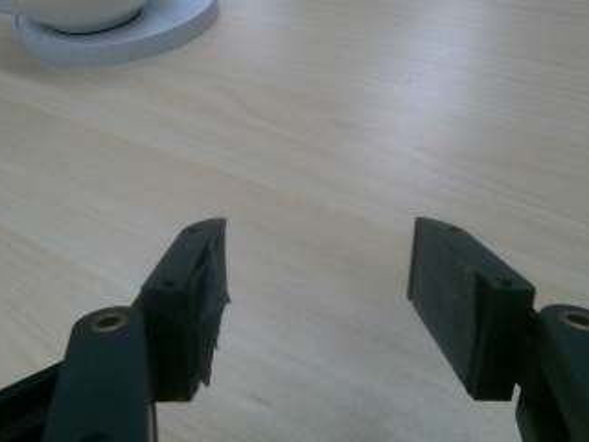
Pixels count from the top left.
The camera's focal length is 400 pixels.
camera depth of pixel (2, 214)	20.4cm
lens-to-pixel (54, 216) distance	20.2cm
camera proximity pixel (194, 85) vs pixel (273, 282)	Pixel (273, 282)
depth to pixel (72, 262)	18.5cm
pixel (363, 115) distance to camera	24.6cm
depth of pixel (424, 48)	29.6cm
